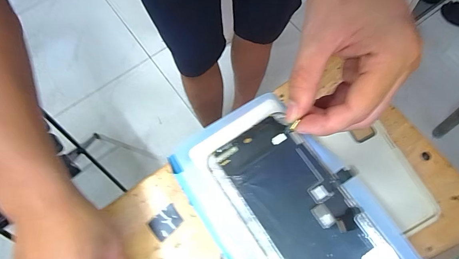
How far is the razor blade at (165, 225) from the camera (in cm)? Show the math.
Edges: (153, 234), (179, 213)
Physical span ≈ 4.0 cm
Apparent span = √((179 - 153)² + (234 - 213)²) = 33 px
Focal length ≈ 290 px
Distance from the camera = focal length · physical span / apparent span = 290 · 4.0 / 33 = 35.2 cm
